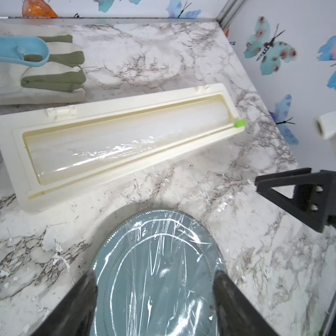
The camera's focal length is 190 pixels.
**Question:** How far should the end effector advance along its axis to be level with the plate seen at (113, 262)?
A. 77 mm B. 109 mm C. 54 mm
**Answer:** B

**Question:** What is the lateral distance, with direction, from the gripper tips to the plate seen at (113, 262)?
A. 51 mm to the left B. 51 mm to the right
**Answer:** A

